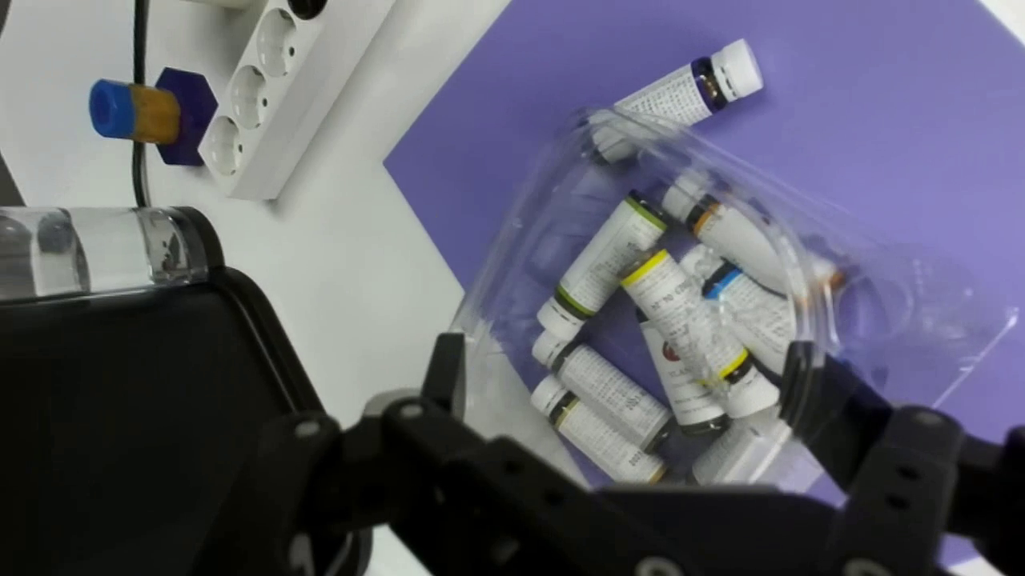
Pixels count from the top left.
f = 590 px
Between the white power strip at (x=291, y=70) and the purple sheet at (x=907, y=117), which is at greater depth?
The white power strip.
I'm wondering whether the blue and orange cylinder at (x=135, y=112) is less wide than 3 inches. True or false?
True.
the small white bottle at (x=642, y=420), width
0.9 inches.
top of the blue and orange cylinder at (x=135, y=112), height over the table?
2.9 inches.
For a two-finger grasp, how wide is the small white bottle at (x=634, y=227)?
0.9 inches.
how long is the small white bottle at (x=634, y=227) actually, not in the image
3.2 inches.
